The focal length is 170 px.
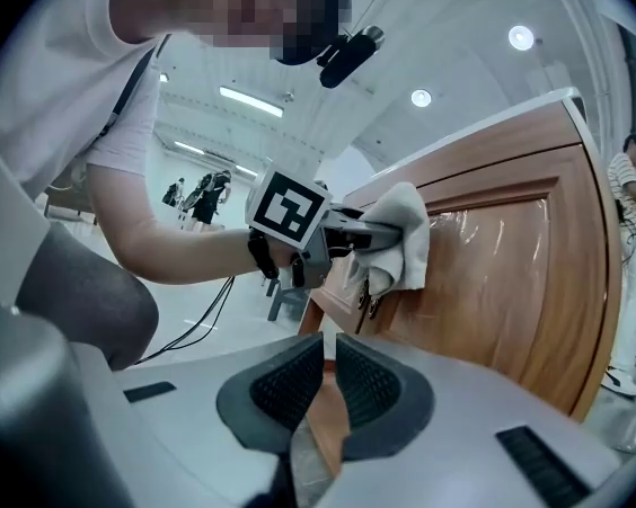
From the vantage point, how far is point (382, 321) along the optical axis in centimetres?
25.5

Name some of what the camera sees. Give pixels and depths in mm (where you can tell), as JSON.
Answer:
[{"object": "cloth", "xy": [413, 222], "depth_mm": 196}, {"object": "door", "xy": [518, 263]}]

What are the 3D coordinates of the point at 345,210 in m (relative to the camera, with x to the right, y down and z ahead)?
(0.041, -0.066, 0.244)

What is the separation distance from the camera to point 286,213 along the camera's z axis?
0.162 m

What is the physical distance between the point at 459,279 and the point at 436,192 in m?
0.143

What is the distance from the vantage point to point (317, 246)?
0.187 meters

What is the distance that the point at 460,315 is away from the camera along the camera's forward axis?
14.7 centimetres

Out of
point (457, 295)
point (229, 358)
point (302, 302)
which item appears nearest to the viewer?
point (229, 358)

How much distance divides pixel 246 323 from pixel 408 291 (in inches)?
44.49

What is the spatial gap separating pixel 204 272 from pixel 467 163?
406 millimetres

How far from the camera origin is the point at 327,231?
0.191m

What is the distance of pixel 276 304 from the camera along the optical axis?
1.269 meters

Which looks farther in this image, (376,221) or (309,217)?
(376,221)

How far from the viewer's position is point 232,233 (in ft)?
0.677

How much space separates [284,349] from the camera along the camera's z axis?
8.2 cm

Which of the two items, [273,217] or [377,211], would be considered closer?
[273,217]

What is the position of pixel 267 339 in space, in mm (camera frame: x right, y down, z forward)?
(-303, 514, 948)

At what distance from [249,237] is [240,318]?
1.161 meters
